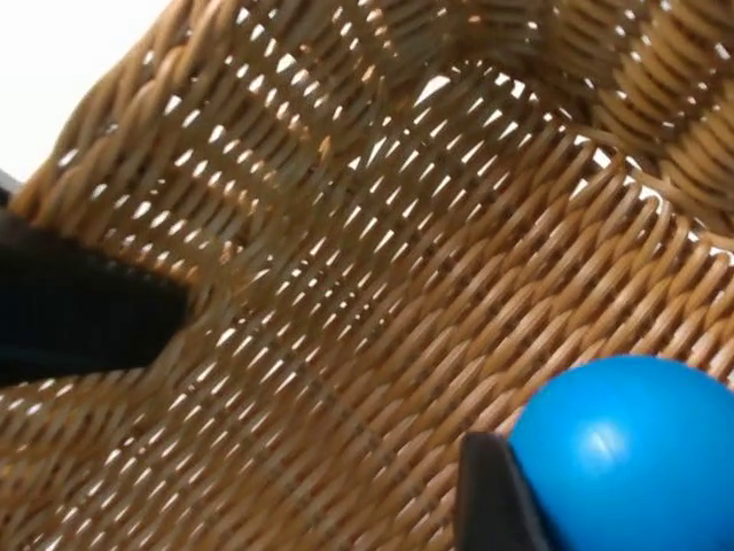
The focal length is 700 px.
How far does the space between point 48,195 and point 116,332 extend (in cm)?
3.6

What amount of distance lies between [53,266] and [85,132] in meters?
0.03

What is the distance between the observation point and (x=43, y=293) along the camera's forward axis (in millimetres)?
152

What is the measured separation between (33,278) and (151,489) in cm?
12.2

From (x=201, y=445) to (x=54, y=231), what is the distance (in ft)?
0.38

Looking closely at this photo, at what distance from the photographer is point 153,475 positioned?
9.80 inches

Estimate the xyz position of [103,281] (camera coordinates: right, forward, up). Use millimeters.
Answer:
(-61, 164, 3)

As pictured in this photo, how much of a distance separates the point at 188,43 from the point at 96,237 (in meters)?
0.05

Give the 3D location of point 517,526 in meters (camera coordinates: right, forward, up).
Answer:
(0.018, 0.085, -0.028)

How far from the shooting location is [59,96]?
314 mm

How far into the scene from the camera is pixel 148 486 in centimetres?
24.9

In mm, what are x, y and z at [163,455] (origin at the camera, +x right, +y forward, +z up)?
(-71, 249, -57)

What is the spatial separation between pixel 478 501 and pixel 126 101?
0.12 m

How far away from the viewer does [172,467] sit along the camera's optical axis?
0.819 feet

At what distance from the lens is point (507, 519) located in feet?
0.28

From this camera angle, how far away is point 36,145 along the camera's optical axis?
0.32 metres

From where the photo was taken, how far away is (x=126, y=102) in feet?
0.51

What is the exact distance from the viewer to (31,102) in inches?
12.46
